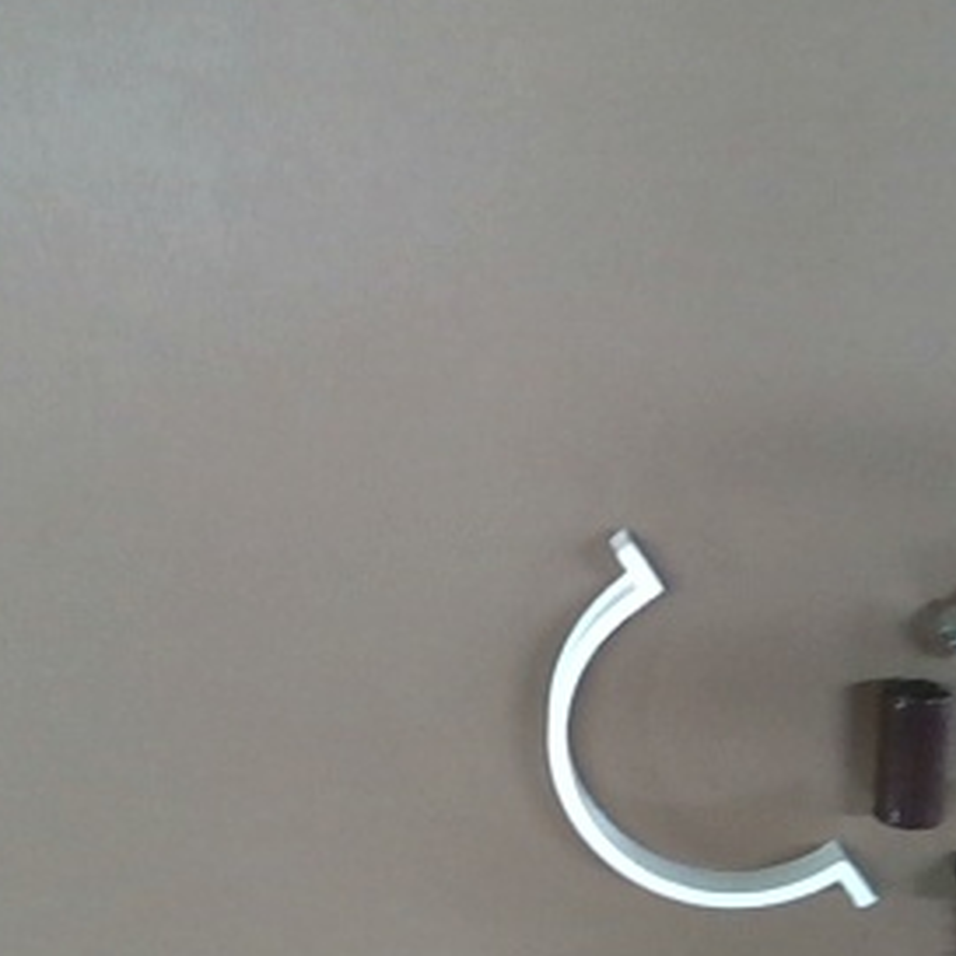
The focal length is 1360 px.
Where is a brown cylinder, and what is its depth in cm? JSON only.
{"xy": [915, 709], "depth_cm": 57.9}
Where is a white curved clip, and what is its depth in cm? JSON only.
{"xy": [719, 887], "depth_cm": 60.8}
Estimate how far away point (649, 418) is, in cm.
58.0
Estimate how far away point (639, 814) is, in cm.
62.2
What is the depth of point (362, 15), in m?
0.55
